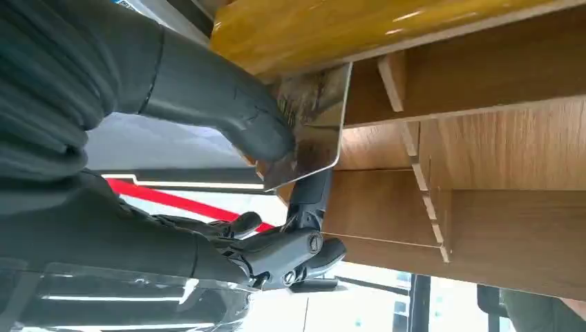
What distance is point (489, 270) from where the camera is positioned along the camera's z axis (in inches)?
8.59
